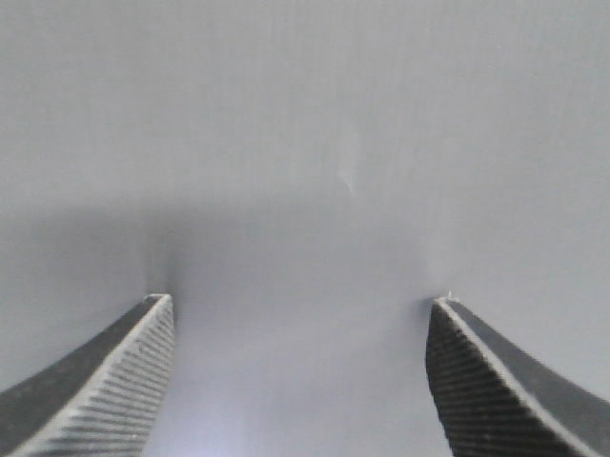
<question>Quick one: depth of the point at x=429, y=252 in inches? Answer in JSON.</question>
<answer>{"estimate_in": 4.9}</answer>
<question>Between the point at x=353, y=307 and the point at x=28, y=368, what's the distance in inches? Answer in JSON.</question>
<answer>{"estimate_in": 3.5}</answer>
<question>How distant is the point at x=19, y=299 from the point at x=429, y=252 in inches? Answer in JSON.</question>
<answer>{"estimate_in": 4.1}</answer>
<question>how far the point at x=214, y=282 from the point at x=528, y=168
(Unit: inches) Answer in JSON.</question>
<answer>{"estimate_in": 3.3}</answer>
